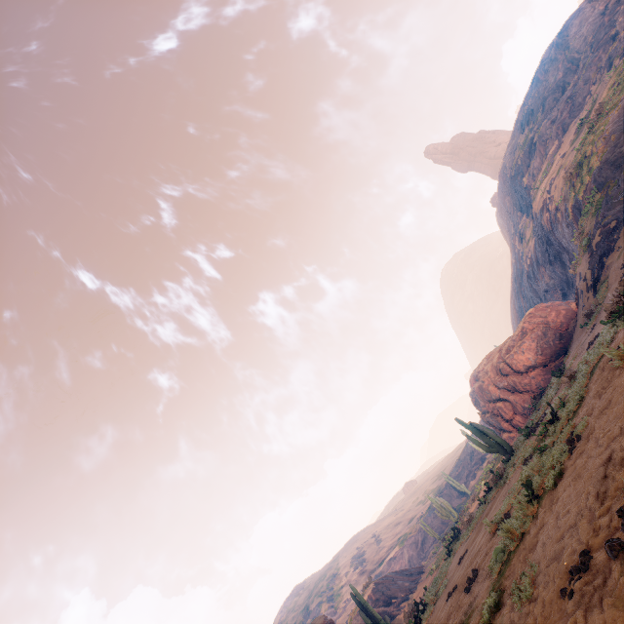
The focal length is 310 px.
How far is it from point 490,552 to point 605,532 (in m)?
6.41

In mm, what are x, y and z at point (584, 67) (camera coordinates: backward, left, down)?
(-40938, -35756, -32046)

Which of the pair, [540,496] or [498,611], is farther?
[540,496]

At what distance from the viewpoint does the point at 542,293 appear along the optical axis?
1720 inches

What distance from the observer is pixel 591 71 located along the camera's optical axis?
39.1 m

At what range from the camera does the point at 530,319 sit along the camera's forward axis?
2259cm

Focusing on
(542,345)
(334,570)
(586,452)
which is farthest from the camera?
(334,570)

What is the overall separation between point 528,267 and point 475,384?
31.2m

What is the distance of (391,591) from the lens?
27.5 m

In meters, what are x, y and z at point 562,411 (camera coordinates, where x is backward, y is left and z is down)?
(-8.99, -7.21, 2.88)

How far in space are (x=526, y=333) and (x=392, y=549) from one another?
5176cm

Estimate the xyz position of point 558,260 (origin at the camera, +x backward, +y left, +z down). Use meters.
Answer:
(-36.50, -28.80, -5.99)

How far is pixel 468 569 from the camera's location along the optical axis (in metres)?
9.25

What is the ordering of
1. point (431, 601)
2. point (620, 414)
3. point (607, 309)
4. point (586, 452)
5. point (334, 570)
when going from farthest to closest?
point (334, 570)
point (431, 601)
point (607, 309)
point (586, 452)
point (620, 414)

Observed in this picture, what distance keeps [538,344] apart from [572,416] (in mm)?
16328

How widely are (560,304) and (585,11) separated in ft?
176

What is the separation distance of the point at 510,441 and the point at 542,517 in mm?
22072

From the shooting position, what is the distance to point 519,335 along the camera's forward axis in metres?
22.9

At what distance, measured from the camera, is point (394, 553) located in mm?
52906

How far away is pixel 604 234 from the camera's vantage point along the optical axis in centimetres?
1883

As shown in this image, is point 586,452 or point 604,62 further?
point 604,62

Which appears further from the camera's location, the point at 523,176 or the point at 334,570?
the point at 334,570

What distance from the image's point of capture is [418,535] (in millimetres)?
51656
